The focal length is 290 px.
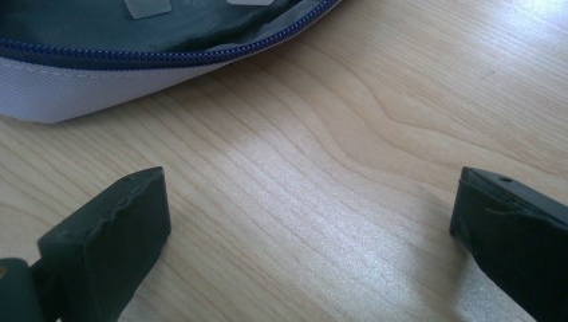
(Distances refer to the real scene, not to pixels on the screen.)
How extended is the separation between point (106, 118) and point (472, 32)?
0.169 m

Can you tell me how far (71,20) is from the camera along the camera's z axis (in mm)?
130

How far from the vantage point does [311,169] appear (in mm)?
106

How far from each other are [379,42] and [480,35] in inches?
1.92

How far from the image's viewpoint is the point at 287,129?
114mm

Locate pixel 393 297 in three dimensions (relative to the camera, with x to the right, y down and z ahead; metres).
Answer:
(0.033, 0.041, 0.087)

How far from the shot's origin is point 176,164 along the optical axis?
10.7cm

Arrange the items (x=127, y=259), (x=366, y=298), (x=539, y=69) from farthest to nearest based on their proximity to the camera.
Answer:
(x=539, y=69) → (x=366, y=298) → (x=127, y=259)

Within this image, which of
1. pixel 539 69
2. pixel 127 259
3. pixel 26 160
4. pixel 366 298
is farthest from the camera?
pixel 539 69

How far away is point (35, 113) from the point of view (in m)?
0.105

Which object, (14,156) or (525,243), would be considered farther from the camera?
(14,156)

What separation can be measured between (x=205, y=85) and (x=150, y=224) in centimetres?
7.2

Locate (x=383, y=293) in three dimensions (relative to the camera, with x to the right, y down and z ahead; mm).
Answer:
(30, 40, 88)

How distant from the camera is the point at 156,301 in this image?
87mm

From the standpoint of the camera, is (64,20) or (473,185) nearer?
(473,185)

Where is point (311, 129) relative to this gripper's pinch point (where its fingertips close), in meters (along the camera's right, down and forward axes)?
(0.002, -0.019, 0.001)

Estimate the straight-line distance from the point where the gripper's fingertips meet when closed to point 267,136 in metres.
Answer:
0.022

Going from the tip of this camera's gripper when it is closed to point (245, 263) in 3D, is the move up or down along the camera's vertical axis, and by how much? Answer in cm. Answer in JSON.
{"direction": "down", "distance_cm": 2.6}

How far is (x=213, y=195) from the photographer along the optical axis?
0.334 ft

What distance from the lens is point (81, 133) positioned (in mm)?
113

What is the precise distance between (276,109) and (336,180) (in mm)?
38

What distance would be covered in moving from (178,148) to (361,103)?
0.074 m

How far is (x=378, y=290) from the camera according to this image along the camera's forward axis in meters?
0.088

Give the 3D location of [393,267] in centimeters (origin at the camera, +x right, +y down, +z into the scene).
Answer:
(3.5, 3.4, 9.1)

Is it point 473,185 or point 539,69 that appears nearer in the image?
point 473,185

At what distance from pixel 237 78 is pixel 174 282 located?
0.082m

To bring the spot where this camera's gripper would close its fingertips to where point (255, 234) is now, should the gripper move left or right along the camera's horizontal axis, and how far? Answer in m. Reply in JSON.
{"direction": "left", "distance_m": 0.018}
